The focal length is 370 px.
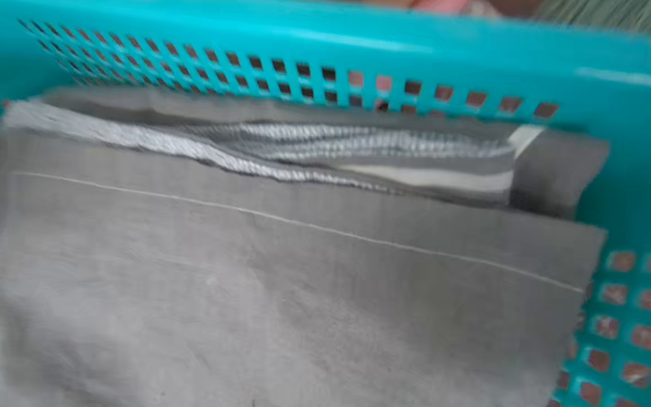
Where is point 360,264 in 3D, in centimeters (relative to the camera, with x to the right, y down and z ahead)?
(1.3, 2.3, 15.5)

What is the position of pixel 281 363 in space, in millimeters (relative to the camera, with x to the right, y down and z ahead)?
(-19, 64, 155)

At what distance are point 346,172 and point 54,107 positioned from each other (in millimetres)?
155

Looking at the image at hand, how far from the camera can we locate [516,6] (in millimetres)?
235

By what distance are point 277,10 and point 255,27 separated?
10mm

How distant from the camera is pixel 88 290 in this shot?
17.2cm

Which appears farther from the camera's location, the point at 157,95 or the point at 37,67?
the point at 37,67

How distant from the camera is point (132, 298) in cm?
17.0

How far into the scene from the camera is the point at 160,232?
170 mm

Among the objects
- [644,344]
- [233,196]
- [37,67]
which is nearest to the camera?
[644,344]

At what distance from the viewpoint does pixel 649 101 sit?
0.414ft

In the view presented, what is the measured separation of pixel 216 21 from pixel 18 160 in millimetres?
140

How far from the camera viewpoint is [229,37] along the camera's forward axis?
14.6 cm

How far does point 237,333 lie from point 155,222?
0.064 metres

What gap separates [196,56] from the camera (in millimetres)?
162

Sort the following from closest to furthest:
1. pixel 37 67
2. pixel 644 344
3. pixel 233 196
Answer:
pixel 644 344 < pixel 233 196 < pixel 37 67

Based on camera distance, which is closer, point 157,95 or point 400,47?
point 400,47

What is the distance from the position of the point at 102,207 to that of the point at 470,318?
0.171 metres

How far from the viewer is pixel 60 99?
0.182 m

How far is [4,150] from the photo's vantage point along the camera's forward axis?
0.596ft

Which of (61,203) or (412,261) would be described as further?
(61,203)

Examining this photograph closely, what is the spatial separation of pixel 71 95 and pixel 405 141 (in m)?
0.171

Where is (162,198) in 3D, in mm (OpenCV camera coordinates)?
(-79, -2, 170)
